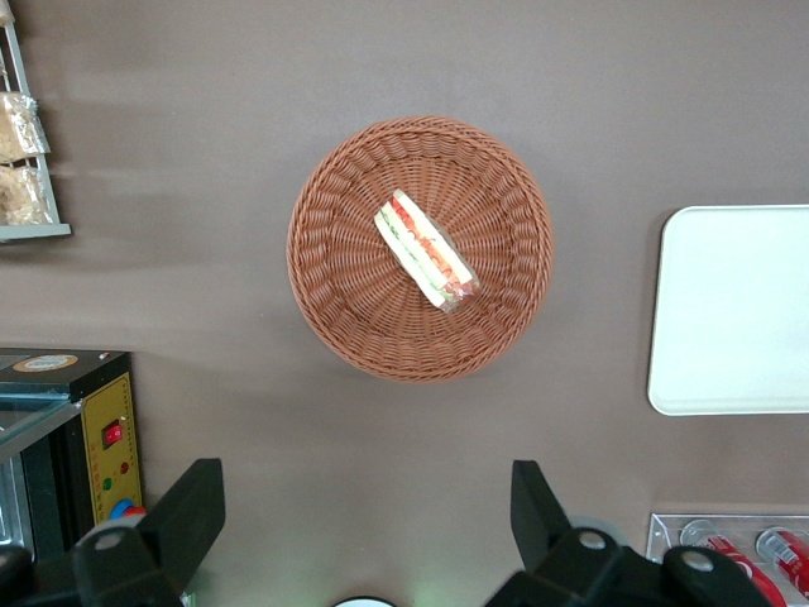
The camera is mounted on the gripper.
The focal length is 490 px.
Q1. Teleop here, how wide is the sandwich so I can set the jaws?
A1. 5.2 cm

Q2. How wide does the round reddish-brown basket measure?
A2. 29.1 cm

Q3. Measure the sandwich located at (425, 252) to the cream tray located at (732, 311), straight line.
A3. 40.9 cm

